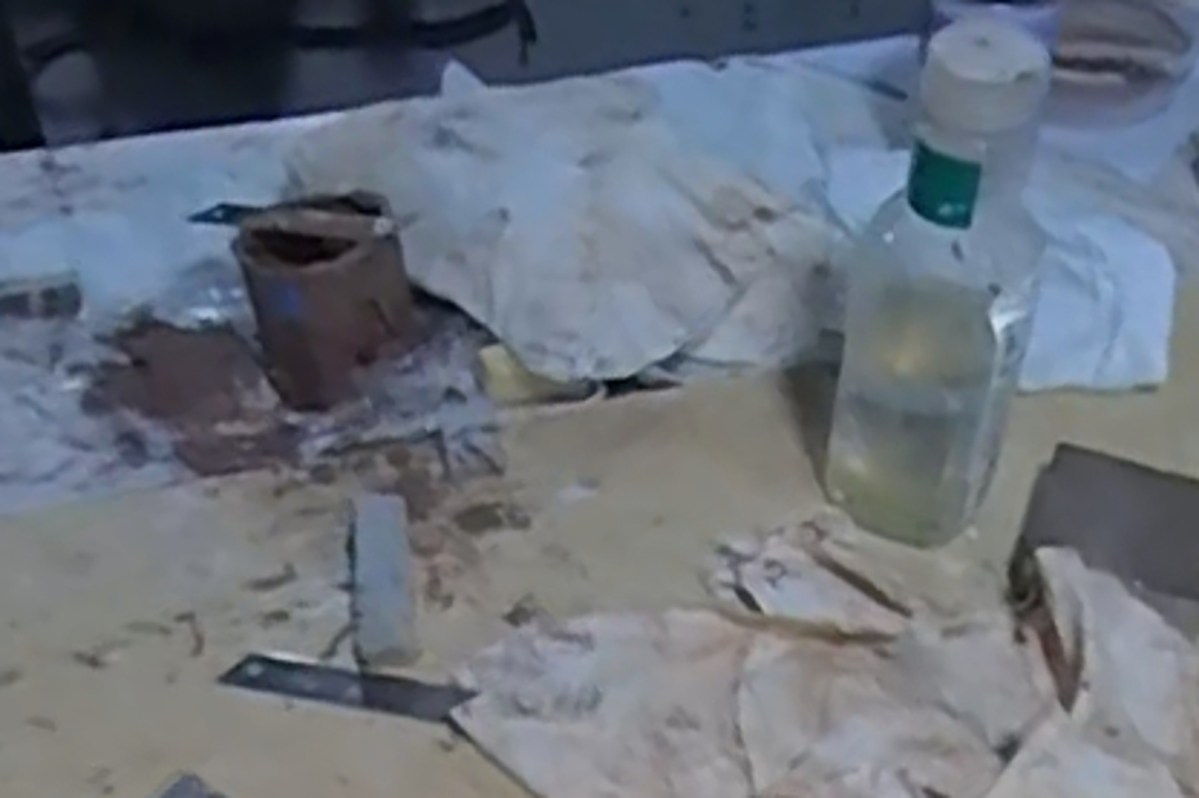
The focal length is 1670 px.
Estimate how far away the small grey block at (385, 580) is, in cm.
63.5
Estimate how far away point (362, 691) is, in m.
0.607
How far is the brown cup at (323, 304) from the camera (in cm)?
72.9
